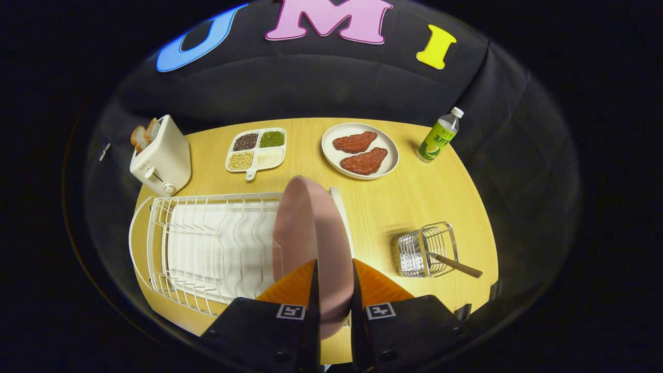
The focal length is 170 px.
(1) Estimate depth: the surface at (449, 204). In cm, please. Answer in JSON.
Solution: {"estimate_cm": 38.1}
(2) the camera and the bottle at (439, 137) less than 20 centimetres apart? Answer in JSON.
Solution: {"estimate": false}
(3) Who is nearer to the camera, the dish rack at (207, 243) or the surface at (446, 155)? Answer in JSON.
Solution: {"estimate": "dish rack at (207, 243)"}
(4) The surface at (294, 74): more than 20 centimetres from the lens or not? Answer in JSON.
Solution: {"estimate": true}
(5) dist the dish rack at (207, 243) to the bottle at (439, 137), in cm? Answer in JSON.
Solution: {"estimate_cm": 60.3}
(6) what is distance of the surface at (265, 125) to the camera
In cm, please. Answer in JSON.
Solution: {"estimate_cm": 44.9}
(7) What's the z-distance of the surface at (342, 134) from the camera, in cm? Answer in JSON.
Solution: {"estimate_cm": 44.4}
